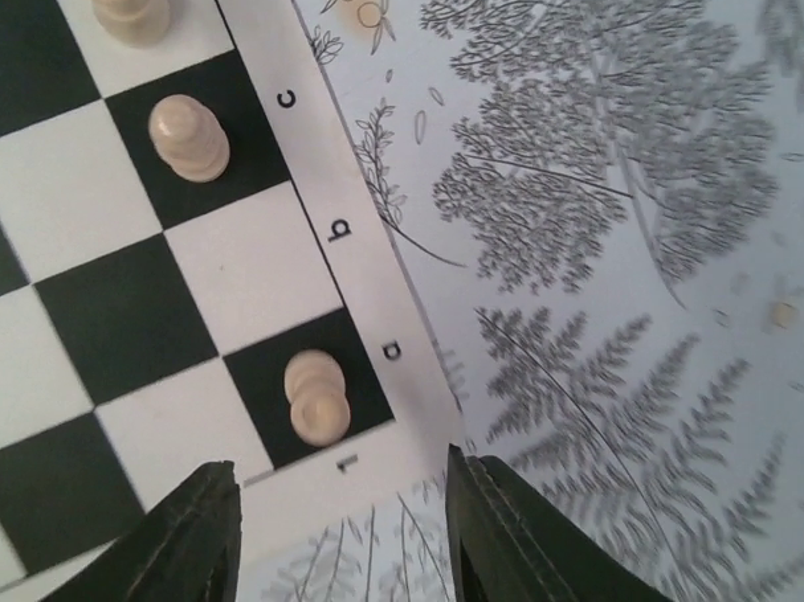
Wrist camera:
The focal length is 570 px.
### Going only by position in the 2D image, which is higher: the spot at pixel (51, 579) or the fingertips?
the fingertips

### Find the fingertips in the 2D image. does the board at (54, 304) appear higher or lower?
higher

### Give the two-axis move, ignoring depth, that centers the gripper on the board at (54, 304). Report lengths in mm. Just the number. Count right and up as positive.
[-80, 3]

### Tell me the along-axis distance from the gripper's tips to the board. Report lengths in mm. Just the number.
60

